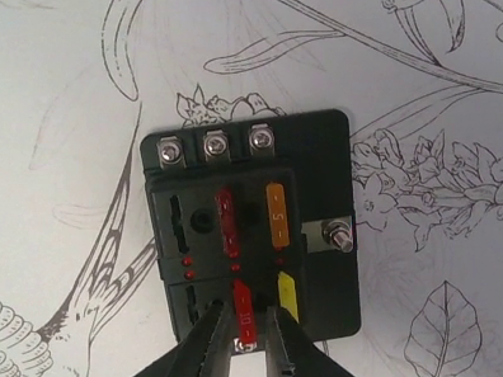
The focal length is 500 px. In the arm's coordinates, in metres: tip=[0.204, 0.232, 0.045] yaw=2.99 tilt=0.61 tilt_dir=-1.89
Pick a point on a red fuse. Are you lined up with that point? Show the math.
Red fuse: pixel (244, 309)
Where the gripper would land, going straight down: (232, 296)
Offset right in the picture ≈ 0.004 m
Offset up in the picture ≈ -0.004 m
Picture right, in the arm's axes = (cos(yaw), sin(yaw)) = (cos(2.99), sin(2.99)) = (-0.989, 0.151)
Picture up, in the arm's axes = (-sin(yaw), cos(yaw)) = (-0.151, -0.989)
Move = offset right * picture right + offset up * picture up = 0.004 * (-0.989, 0.151) + (-0.004) * (-0.151, -0.989) = (-0.003, 0.005) m
New position = tip + move = (0.204, 0.232) + (-0.003, 0.005) = (0.201, 0.237) m
Distance to move = sqrt((-0.003)^2 + 0.005^2) = 0.006 m
Lined up (within 0.02 m)? 0.006 < 0.02, so yes
